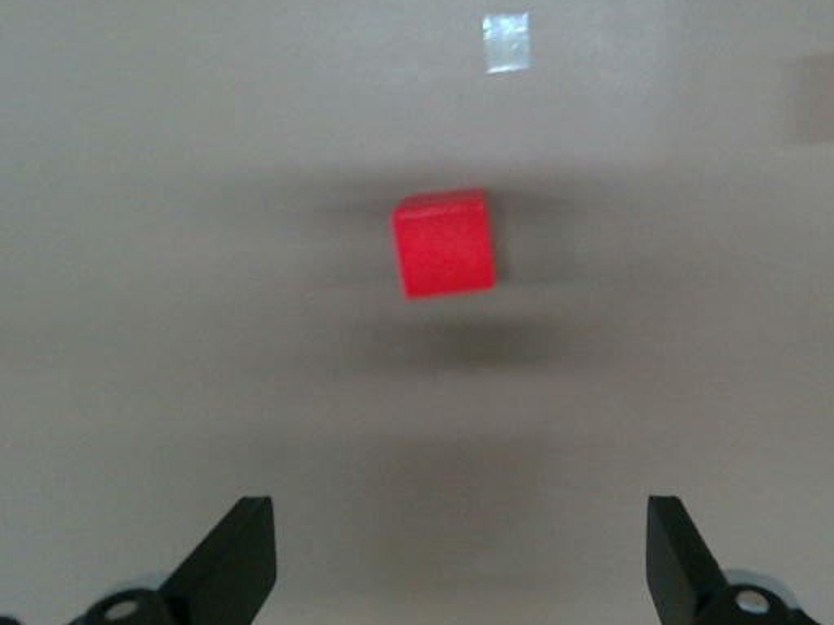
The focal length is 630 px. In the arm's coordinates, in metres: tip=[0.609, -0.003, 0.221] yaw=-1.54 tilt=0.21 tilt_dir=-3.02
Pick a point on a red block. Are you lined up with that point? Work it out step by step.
Red block: at (443, 247)
Going straight down, the gripper lands at: (474, 288)
Error right in the picture ≈ -0.016 m
Error up in the picture ≈ 0.024 m
Picture right, in the arm's axes = (cos(yaw), sin(yaw)) = (cos(-1.54), sin(-1.54)) = (0.031, -1.000)
Picture up, in the arm's axes = (-sin(yaw), cos(yaw)) = (1.000, 0.031)
Move = error right × picture right + error up × picture up = -0.016 × (0.031, -1.000) + 0.024 × (1.000, 0.031) = (0.024, 0.017) m
New position = tip + move = (0.609, -0.003) + (0.024, 0.017) = (0.633, 0.014) m
Length of the move = √(0.024² + 0.017²) = 0.029 m
Lined up (within 0.02 m)? 0.029 ≥ 0.02, so no
